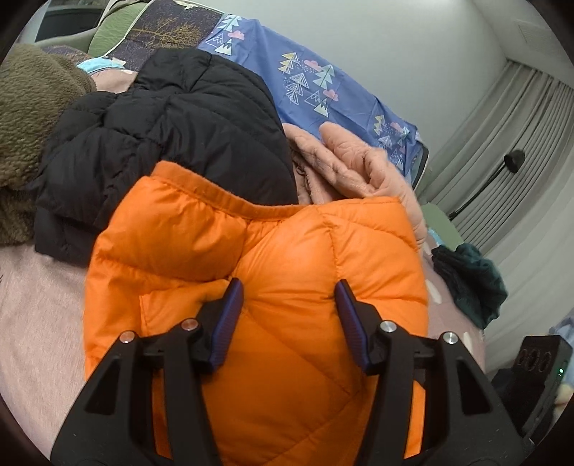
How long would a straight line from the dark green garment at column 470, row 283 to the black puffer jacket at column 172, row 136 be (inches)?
About 26.9 inches, straight-line.
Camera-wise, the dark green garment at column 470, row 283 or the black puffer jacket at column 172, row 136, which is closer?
The black puffer jacket.
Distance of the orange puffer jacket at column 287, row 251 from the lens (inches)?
Roughly 4.7 inches.
